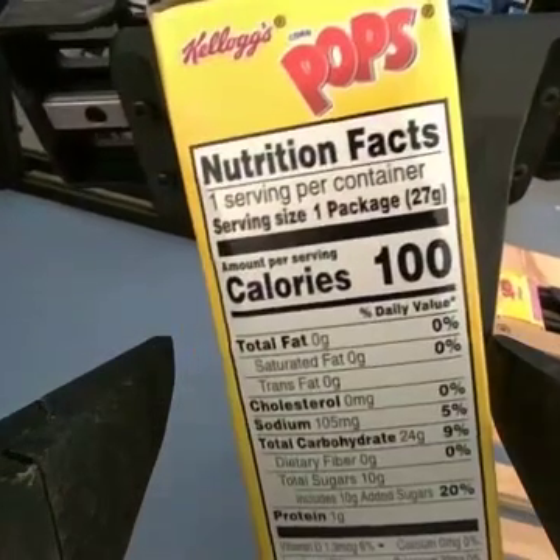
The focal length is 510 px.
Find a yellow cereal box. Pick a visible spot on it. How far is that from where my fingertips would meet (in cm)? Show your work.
Where the fingertips would meet: pixel (340, 363), depth ≈ 10.9 cm
Yellow cereal box: pixel (315, 106), depth ≈ 6.9 cm
Ahead = object depth − fingertip depth = 6.9 − 10.9 = -4.0 cm
Right of the fingertips ≈ -0.7 cm
Down from the fingertips ≈ -4.2 cm
Straight-line distance = √(ahead² + right² + down²) = √((-4.0)² + (-0.7)² + (-4.2)²) = 5.8 cm
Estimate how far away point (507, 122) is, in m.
0.111
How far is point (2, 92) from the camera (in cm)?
55.5
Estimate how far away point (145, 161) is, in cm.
14.0
